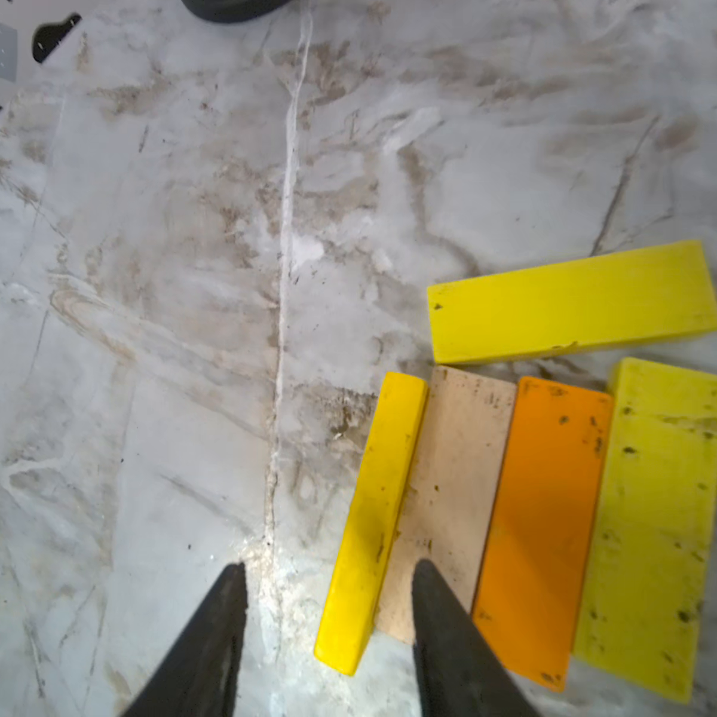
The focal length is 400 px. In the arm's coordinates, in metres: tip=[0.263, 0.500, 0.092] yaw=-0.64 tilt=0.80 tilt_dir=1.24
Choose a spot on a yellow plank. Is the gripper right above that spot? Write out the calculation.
Yellow plank: at (367, 536)
Going straight down, the gripper lands at: (369, 557)
Error right in the picture ≈ -0.001 m
Error up in the picture ≈ 0.006 m
Picture right, in the arm's axes = (cos(yaw), sin(yaw)) = (cos(-0.64), sin(-0.64)) = (0.802, -0.597)
Picture up, in the arm's axes = (-sin(yaw), cos(yaw)) = (0.597, 0.802)
Move = error right × picture right + error up × picture up = -0.001 × (0.802, -0.597) + 0.006 × (0.597, 0.802) = (0.003, 0.005) m
Target = tip + move = (0.263, 0.500) + (0.003, 0.005) = (0.266, 0.505) m
Length of the move = √(0.003² + 0.005²) = 0.006 m
Lined up (within 0.02 m)? 0.006 < 0.02, so yes
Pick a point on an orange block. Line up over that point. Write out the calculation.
Orange block: at (527, 601)
Going straight down, the gripper lands at: (369, 557)
Error right in the picture ≈ 0.049 m
Error up in the picture ≈ -0.012 m
Picture right, in the arm's axes = (cos(yaw), sin(yaw)) = (cos(-0.64), sin(-0.64)) = (0.802, -0.597)
Picture up, in the arm's axes = (-sin(yaw), cos(yaw)) = (0.597, 0.802)
Move = error right × picture right + error up × picture up = 0.049 × (0.802, -0.597) + (-0.012) × (0.597, 0.802) = (0.032, -0.039) m
Target = tip + move = (0.263, 0.500) + (0.032, -0.039) = (0.295, 0.461) m
Length of the move = √(0.032² + (-0.039)²) = 0.050 m
Lined up to begin with (within 0.02 m)? 0.050 ≥ 0.02, so no
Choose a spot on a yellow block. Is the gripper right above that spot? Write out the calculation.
Yellow block: at (639, 621)
Going straight down, the gripper lands at: (369, 557)
Error right in the picture ≈ 0.078 m
Error up in the picture ≈ -0.014 m
Picture right, in the arm's axes = (cos(yaw), sin(yaw)) = (cos(-0.64), sin(-0.64)) = (0.802, -0.597)
Picture up, in the arm's axes = (-sin(yaw), cos(yaw)) = (0.597, 0.802)
Move = error right × picture right + error up × picture up = 0.078 × (0.802, -0.597) + (-0.014) × (0.597, 0.802) = (0.054, -0.058) m
Target = tip + move = (0.263, 0.500) + (0.054, -0.058) = (0.317, 0.442) m
Length of the move = √(0.054² + (-0.058)²) = 0.079 m
Lined up (within 0.02 m)? 0.079 ≥ 0.02, so no
